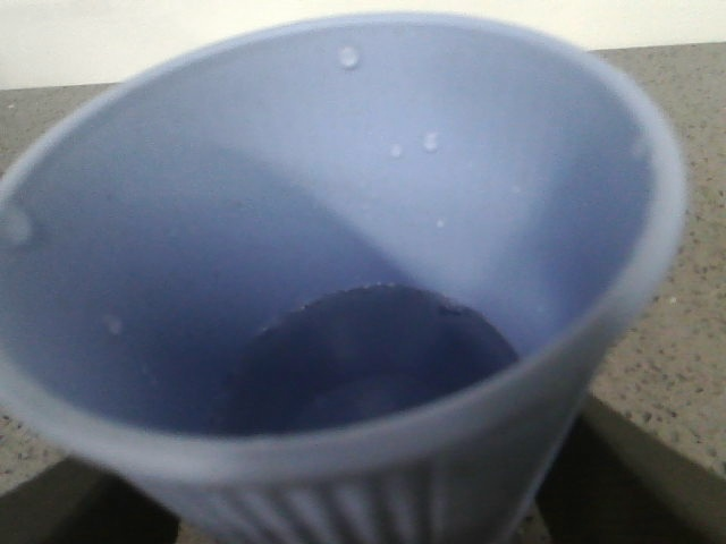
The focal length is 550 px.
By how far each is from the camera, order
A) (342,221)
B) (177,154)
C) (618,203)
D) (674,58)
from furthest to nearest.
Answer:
(674,58) → (342,221) → (177,154) → (618,203)

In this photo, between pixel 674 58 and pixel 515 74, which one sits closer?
pixel 515 74

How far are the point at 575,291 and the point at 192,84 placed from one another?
0.233 feet

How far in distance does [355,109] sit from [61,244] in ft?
0.180

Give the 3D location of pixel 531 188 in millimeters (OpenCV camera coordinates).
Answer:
(28, -12, 94)

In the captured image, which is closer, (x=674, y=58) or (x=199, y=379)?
(x=199, y=379)

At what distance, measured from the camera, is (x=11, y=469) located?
0.535ft

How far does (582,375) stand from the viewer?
0.056 metres

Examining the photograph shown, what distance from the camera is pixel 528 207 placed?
0.096 m

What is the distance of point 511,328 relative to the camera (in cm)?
11.6

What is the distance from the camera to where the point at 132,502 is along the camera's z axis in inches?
3.25

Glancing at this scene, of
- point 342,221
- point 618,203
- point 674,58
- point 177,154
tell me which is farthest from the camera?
point 674,58

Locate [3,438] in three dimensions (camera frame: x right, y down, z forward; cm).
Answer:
(-11.1, 5.4, 17.1)

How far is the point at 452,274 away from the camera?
0.123m

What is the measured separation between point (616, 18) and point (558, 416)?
0.287 metres

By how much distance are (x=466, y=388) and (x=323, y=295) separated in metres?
0.039

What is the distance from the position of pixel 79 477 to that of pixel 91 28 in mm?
321

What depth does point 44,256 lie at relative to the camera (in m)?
0.071

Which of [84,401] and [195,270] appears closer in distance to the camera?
[84,401]

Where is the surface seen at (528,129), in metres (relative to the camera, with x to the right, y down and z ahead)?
(0.026, -0.021, 0.089)

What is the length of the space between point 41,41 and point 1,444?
0.261 meters

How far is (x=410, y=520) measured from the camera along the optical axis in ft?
0.212

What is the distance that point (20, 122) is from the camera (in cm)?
32.2
